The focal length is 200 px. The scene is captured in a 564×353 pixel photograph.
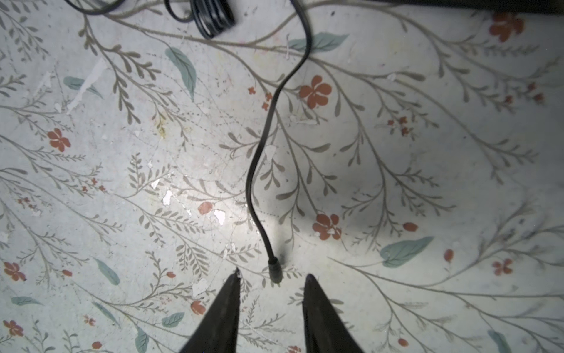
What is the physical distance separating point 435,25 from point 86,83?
7.44 inches

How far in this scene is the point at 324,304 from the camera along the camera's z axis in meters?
0.074

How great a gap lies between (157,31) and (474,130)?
0.575 ft

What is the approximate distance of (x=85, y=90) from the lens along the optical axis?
11.7cm

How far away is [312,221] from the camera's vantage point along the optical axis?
12.6cm

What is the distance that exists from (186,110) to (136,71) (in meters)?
0.033

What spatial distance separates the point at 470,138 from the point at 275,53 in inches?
4.39

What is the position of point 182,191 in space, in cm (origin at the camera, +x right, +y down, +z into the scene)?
(-5.8, 1.2, 12.8)

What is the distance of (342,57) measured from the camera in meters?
0.101

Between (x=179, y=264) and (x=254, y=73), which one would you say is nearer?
(x=254, y=73)

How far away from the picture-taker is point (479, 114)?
102 millimetres

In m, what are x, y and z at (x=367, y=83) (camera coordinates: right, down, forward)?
(0.050, -0.043, 0.103)

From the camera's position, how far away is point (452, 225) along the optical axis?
4.64 inches

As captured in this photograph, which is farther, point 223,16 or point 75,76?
point 75,76

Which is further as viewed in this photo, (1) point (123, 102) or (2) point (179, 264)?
(2) point (179, 264)

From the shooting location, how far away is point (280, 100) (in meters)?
0.109

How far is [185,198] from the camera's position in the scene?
0.129m

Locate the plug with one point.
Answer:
(275, 271)
